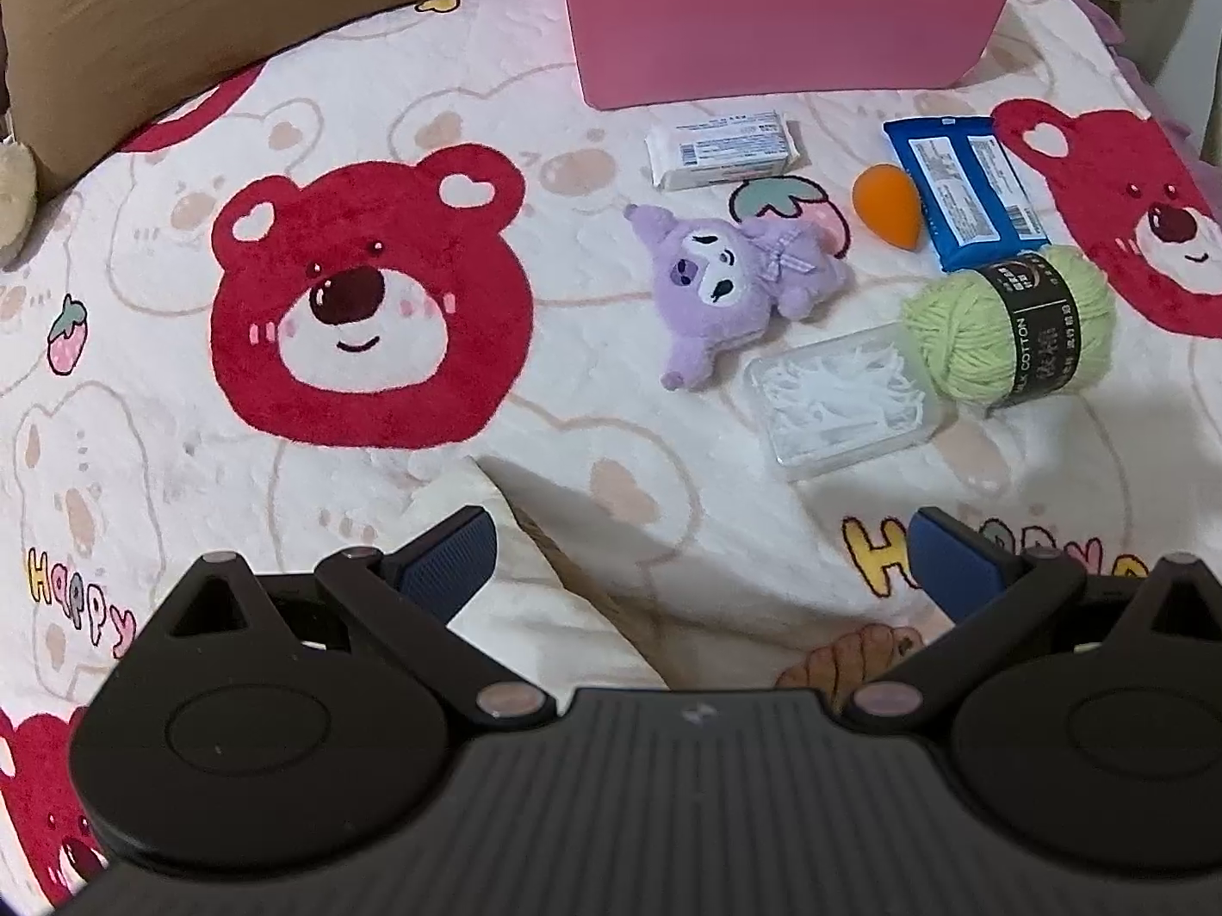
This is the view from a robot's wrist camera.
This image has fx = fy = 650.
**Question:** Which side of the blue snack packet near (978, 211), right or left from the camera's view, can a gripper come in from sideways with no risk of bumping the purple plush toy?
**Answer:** right

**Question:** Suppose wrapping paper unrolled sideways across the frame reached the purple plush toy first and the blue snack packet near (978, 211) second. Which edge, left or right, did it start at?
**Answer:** left

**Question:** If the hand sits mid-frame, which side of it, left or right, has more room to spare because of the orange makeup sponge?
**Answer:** left

